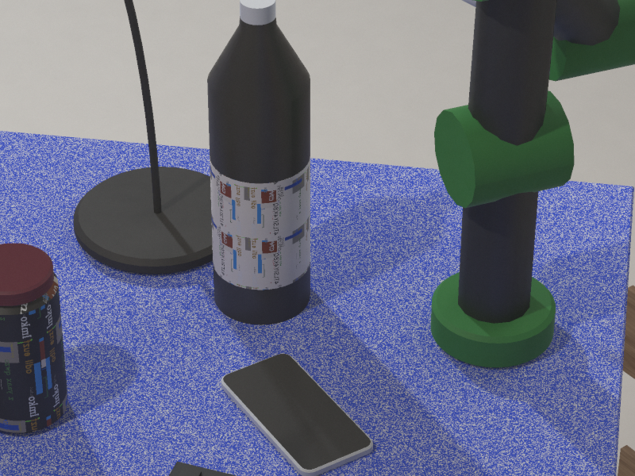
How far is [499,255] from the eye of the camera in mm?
1879

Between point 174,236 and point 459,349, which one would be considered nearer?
point 459,349

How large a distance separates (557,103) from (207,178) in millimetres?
431

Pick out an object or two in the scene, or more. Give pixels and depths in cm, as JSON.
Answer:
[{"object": "phone", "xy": [296, 415], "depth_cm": 186.4}]

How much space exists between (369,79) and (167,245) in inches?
81.25

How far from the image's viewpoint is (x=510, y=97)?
1782 mm

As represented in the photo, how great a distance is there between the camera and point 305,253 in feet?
6.430

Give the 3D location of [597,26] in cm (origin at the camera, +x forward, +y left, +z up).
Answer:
(185.0, -23.5, 17.8)

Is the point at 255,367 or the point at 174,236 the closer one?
the point at 255,367

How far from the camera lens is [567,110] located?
3988mm

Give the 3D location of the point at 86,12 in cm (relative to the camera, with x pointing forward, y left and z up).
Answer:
(426.6, 44.8, 43.8)

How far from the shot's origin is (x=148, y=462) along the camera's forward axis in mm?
1828

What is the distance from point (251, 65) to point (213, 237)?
0.192m

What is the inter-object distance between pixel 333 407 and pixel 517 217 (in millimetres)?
224

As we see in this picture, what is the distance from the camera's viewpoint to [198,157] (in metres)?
2.193

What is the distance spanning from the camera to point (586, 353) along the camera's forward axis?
1.945 meters

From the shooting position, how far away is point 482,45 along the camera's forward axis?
1767 millimetres

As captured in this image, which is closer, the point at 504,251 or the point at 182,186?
the point at 504,251
